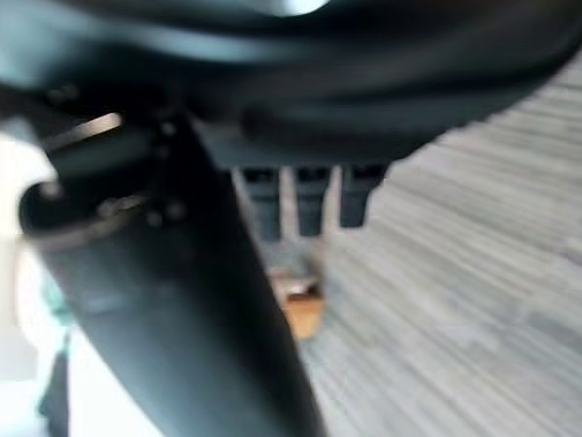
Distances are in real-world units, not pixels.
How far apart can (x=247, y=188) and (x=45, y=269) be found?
8.2cm

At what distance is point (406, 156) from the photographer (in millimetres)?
78

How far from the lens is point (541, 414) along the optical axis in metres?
0.622

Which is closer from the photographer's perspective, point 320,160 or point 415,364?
point 320,160

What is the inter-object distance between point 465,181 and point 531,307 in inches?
11.51

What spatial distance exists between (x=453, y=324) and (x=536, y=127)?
1.454ft

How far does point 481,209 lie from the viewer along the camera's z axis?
73.4 cm

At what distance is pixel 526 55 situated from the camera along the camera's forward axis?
0.053m

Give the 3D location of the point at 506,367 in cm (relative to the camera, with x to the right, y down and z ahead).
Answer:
(44.6, 30.8, 67.8)

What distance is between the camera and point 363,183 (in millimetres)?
129

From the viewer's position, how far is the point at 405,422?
867 millimetres

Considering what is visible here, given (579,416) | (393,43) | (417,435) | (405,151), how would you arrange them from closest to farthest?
(393,43)
(405,151)
(579,416)
(417,435)

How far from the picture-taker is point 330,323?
3.545 feet

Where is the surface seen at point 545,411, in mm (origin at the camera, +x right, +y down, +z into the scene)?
(488, 368, 615)

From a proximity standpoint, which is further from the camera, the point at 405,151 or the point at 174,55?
the point at 405,151

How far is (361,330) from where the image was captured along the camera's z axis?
3.210 feet

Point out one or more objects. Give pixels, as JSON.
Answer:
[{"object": "little teal cloth", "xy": [52, 300]}]

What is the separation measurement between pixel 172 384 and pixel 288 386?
23 millimetres
